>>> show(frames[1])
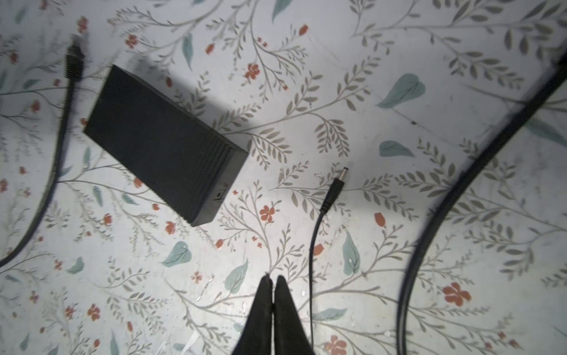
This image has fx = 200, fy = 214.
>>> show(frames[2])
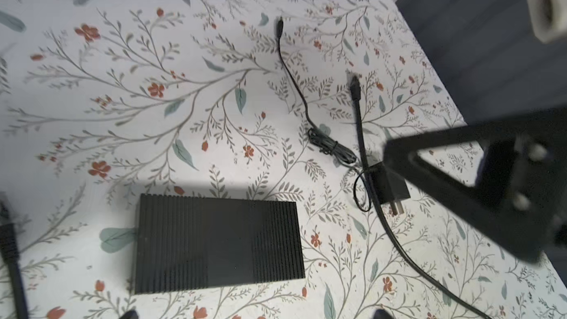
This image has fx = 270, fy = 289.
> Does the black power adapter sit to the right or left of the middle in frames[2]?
right
